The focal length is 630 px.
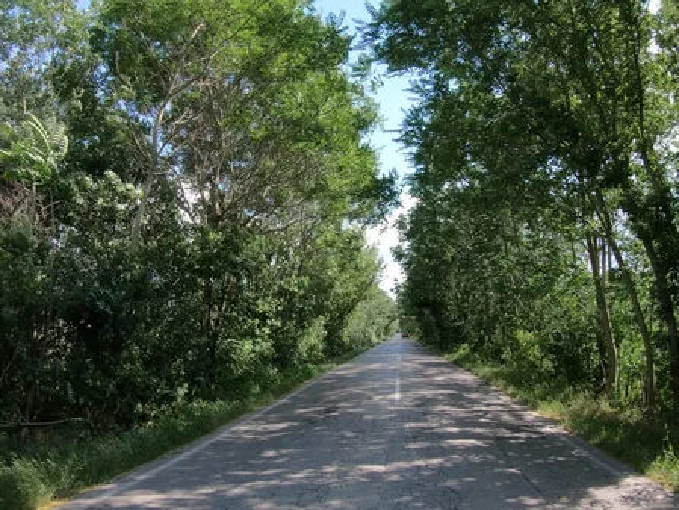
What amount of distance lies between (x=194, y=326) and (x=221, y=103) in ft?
18.4

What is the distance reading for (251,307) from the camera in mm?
19952

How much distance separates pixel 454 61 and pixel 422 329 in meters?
59.5

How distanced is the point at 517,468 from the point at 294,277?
17369 millimetres

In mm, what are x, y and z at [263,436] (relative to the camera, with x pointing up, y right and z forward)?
(-3083, -1282, 10739)

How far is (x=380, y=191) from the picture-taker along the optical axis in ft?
45.2

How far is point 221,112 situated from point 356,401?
8.05m

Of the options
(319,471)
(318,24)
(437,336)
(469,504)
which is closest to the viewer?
(469,504)

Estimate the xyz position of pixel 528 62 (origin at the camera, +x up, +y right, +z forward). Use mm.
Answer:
(3532, 3477, 11479)

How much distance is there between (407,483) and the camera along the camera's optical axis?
23.4ft

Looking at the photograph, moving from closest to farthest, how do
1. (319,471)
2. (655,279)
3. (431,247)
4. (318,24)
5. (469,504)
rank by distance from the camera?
(469,504) → (319,471) → (655,279) → (318,24) → (431,247)

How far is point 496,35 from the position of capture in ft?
36.8

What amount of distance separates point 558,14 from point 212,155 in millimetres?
10550

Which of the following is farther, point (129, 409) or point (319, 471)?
point (129, 409)

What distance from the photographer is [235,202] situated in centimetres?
1833

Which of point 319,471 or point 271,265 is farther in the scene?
point 271,265

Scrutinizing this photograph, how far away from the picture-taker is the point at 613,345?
14640mm

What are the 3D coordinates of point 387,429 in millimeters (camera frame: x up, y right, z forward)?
(-3084, 860, 11143)

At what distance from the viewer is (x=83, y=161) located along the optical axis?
16.7 metres

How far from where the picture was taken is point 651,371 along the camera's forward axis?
11580 millimetres

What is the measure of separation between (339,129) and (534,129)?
22.6 ft

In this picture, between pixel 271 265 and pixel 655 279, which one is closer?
pixel 655 279

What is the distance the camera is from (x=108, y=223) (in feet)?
48.5
